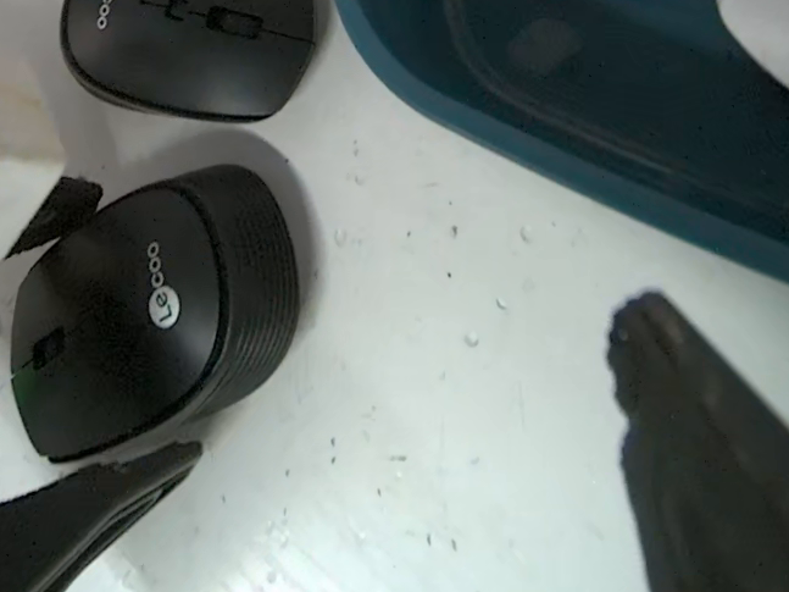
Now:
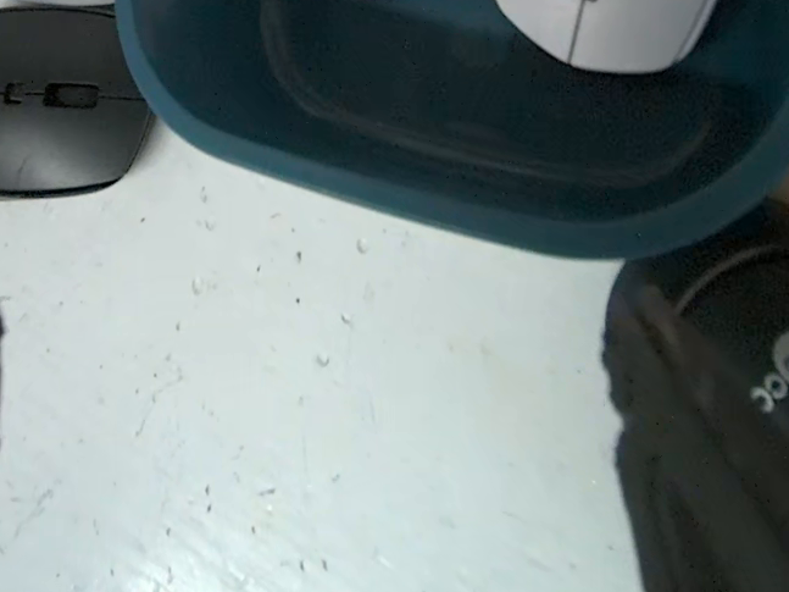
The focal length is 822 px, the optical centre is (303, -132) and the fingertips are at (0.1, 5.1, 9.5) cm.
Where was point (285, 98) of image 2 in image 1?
[462, 66]
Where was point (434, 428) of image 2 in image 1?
[588, 435]
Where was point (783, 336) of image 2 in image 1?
out of view
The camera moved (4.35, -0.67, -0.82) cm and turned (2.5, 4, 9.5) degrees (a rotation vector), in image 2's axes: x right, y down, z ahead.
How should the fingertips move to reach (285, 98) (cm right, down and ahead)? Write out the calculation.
Match in image 1: (462, 66)
Lens distortion: small
Corrected for the turn = (462, 66) rotated by (-2.5, -4, -9.5) degrees = (438, 77)
Shift in x = 438 - 285 = 153 px
Pixels from centre = 438 - 303 = 135 px
Depth = (focal length * move right - pixels from centre * move ahead) / shift = (822 * 4.35 - 135 * (-0.82)) / 153 = (3575.7 - (-110.7)) / 153 = 3686.4 / 153 = 24.1 cm
Right of the camera: about -0.5 cm
Down from the camera: about 6.3 cm
Offset = (right, down, depth) - fingertips = (-0.5, 6.3, 24.1) - (0.1, 5.1, 9.5) = (-0.6, 1.2, 14.6) cm
Between the fingers? no
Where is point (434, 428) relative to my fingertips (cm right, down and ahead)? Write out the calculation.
Match in image 1: (588, 435)
Lens distortion: small
Corrected for the turn = (588, 435) rotated by (-2.5, -4, -9.5) degrees = (625, 423)
Shift in x = 625 - 434 = 191 px
Pixels from centre = 625 - 303 = 322 px
Depth = (focal length * move right - pixels from centre * move ahead) / shift = (822 * 4.35 - 322 * (-0.82)) / 191 = (3575.7 - (-264.04)) / 191 = 3839.74 / 191 = 20.1 cm
Right of the camera: about 3.2 cm
Down from the camera: about 12.8 cm
Offset = (right, down, depth) - fingertips = (3.2, 12.8, 20.1) - (0.1, 5.1, 9.5) = (3.1, 7.7, 10.6) cm
Between the fingers? no
